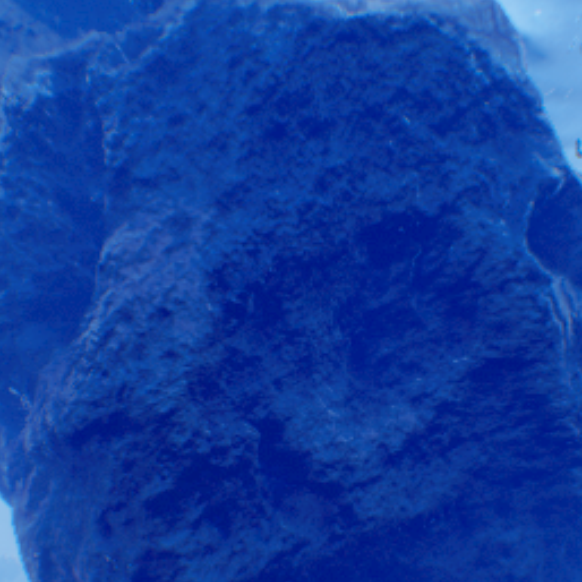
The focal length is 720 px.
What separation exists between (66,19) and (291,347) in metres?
5.62

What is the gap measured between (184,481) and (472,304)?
11.5 feet

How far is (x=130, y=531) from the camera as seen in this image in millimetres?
6982

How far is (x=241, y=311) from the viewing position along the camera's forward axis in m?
7.46

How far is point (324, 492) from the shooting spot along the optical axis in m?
7.40

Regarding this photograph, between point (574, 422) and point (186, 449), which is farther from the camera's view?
point (574, 422)

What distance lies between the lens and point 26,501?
7.90 metres

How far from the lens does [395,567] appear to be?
25.5ft

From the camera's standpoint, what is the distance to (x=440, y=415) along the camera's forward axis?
769 centimetres

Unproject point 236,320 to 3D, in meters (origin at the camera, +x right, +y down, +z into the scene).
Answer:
(-0.53, 0.34, 7.41)

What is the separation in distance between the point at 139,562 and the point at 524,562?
4.36 metres

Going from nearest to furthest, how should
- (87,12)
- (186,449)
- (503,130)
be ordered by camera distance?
(186,449) → (503,130) → (87,12)

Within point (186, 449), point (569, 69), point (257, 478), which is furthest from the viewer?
point (569, 69)

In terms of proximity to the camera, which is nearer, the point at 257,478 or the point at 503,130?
the point at 257,478

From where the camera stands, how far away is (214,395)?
284 inches

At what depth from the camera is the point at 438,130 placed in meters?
7.82

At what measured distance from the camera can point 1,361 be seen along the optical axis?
8426mm

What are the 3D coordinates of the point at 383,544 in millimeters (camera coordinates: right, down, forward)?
(1024, 2799, 7589)

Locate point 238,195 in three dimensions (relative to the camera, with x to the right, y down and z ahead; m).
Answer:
(-0.50, -0.92, 7.69)

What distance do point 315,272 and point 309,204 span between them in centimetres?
70

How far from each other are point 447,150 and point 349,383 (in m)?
2.69

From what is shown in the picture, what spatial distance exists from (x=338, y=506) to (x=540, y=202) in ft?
12.9

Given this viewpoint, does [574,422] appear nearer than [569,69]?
Yes
